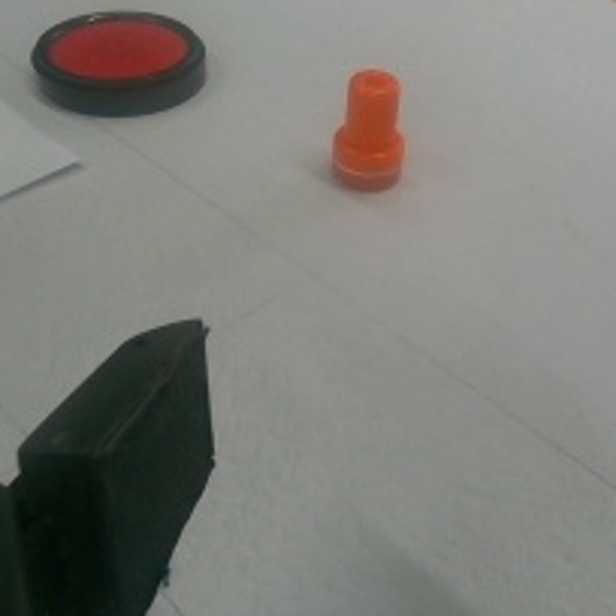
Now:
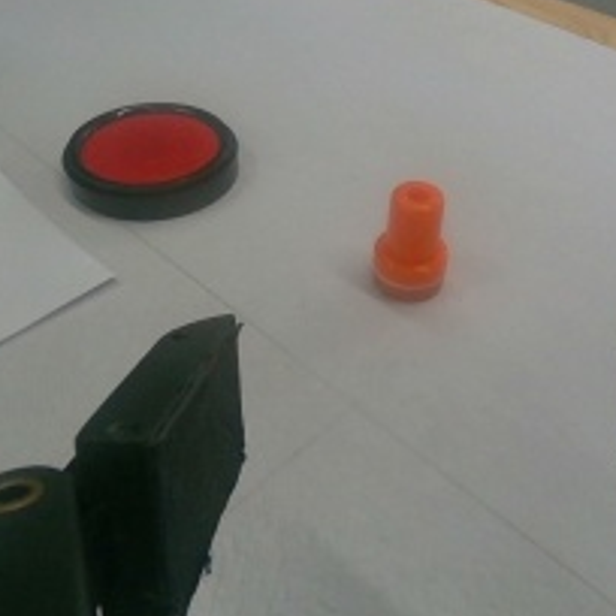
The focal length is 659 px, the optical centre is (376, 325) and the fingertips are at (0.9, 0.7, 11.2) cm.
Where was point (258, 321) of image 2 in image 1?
[218, 203]
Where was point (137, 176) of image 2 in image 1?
[105, 73]
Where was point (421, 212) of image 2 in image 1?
[377, 98]
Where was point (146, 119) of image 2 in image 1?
[115, 25]
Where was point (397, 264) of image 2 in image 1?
[354, 151]
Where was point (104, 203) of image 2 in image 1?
[71, 99]
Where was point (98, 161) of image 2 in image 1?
[66, 59]
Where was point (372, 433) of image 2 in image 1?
[326, 297]
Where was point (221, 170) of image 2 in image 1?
[189, 72]
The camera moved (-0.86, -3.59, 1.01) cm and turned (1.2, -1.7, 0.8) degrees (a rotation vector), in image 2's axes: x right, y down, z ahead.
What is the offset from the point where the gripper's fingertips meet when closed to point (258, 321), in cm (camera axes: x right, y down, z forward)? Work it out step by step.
Same point in image 1: (218, 203)
Lens distortion: small
Corrected for the turn = (218, 203) rotated by (-1.2, 1.7, -0.8) degrees = (237, 220)
Shift in y = 220 - 321 = -101 px
Pixels from centre = 220 - 325 = -105 px
Depth = (focal length * move down - pixels from centre * move ahead) / shift = (659 * (-3.59) - (-105) * 1.01) / (-101) = (-2365.81 - (-106.05)) / (-101) = -2259.76 / (-101) = 22.4 cm
Right of the camera = (x - centre x) * depth / focal length = (258 - 376) * 22.4 / 659 = -4.0 cm
Down from the camera = (y - centre y) * depth / focal length = (321 - 325) * 22.4 / 659 = -0.1 cm
Offset = (right, down, depth) - fingertips = (-4.0, -0.1, 22.4) - (0.9, 0.7, 11.2) = (-4.9, -0.8, 11.2) cm
If I closed now, would that point be between the fingertips? no
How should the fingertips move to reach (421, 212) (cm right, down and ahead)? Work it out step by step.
Same point in image 1: (377, 98)
Lens distortion: small
Corrected for the turn = (377, 98) rotated by (-1.2, 1.7, -0.8) degrees = (393, 113)
Shift in y = 113 - 212 = -99 px
Pixels from centre = 113 - 325 = -212 px
Depth = (focal length * move down - pixels from centre * move ahead) / shift = (659 * (-3.59) - (-212) * 1.01) / (-99) = (-2365.81 - (-214.12)) / (-99) = -2151.69 / (-99) = 21.7 cm
Right of the camera = (x - centre x) * depth / focal length = (421 - 376) * 21.7 / 659 = 1.5 cm
Down from the camera = (y - centre y) * depth / focal length = (212 - 325) * 21.7 / 659 = -3.7 cm
Offset = (right, down, depth) - fingertips = (1.5, -3.7, 21.7) - (0.9, 0.7, 11.2) = (0.6, -4.4, 10.5) cm
If I closed now, would that point be between the fingertips? no
